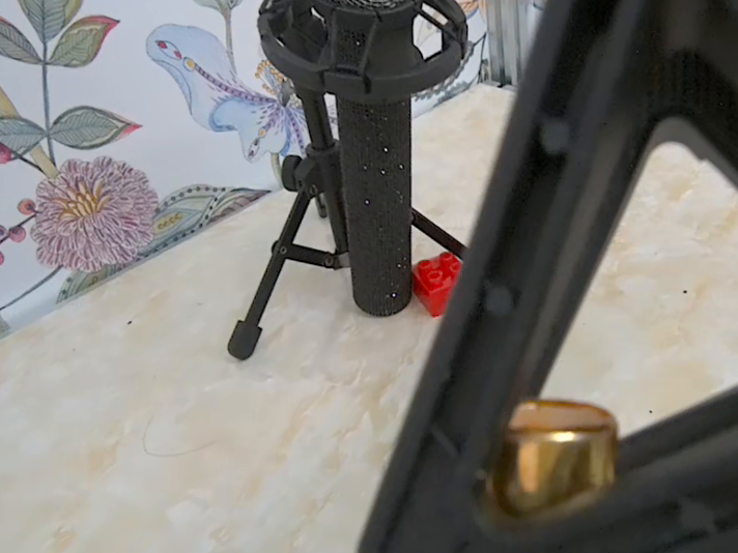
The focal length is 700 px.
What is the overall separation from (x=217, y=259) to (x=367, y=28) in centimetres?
27.5

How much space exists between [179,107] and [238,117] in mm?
51

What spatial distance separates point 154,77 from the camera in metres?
0.59

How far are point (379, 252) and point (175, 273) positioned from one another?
0.18 metres

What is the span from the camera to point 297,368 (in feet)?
1.48

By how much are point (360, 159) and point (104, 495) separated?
210 millimetres

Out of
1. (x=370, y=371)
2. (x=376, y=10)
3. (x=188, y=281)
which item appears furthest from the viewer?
(x=188, y=281)

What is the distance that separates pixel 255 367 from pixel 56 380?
122mm

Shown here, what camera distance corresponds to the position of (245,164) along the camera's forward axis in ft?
2.18

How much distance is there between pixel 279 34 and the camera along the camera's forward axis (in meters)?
0.36

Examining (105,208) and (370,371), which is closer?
(370,371)

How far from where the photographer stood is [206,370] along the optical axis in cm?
46.5

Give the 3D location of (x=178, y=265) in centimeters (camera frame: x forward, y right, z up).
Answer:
(57.0, -13.2, 0.5)

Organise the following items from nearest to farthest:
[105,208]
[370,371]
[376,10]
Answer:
[376,10] → [370,371] → [105,208]

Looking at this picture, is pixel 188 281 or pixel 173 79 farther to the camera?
pixel 173 79

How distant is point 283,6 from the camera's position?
0.36 m

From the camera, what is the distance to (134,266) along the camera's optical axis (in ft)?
2.06

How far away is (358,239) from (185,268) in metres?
0.17

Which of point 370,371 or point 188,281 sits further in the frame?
point 188,281

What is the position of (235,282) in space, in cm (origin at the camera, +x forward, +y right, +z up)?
(53.9, -8.8, -0.6)

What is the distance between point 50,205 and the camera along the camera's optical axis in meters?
0.57

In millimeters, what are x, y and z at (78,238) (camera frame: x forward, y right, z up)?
(591, -205, 23)

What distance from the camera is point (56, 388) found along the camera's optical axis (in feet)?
1.57
